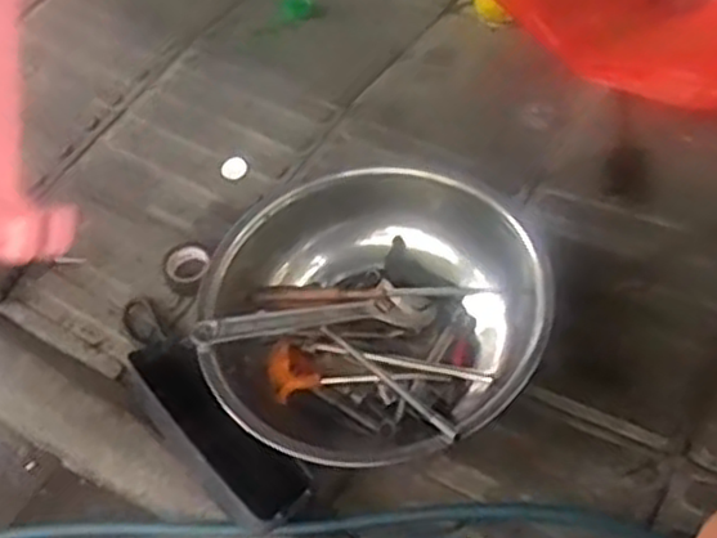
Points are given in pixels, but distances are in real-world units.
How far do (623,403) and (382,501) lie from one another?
27.2cm

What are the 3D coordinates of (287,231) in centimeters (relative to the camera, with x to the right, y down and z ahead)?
(-8.4, -4.5, 105.5)

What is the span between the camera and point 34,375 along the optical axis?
1020 millimetres

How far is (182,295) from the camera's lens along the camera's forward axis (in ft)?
3.586

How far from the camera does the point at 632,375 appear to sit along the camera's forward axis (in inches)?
37.75

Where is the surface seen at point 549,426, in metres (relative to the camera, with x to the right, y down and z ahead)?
(0.201, 0.167, 0.945)

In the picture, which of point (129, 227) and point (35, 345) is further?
point (129, 227)

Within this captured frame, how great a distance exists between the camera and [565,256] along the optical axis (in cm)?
104.8

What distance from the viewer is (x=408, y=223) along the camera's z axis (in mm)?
1031

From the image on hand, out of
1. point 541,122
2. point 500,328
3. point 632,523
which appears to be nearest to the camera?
point 632,523

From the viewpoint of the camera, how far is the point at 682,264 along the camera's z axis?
3.376ft

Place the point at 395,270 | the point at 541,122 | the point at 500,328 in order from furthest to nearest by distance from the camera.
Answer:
1. the point at 541,122
2. the point at 395,270
3. the point at 500,328

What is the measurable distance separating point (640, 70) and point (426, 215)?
48.8cm

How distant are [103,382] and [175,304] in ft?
0.432

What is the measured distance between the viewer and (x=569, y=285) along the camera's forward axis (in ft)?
3.359

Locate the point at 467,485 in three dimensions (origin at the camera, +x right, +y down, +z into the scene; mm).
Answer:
(113, 224, 923)

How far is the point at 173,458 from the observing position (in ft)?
3.130

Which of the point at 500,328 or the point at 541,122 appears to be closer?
the point at 500,328

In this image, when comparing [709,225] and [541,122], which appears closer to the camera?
[709,225]

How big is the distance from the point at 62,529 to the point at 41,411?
0.444 feet

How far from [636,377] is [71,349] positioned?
652 millimetres

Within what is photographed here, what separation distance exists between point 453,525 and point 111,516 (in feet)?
1.205

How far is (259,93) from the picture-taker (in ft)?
4.336
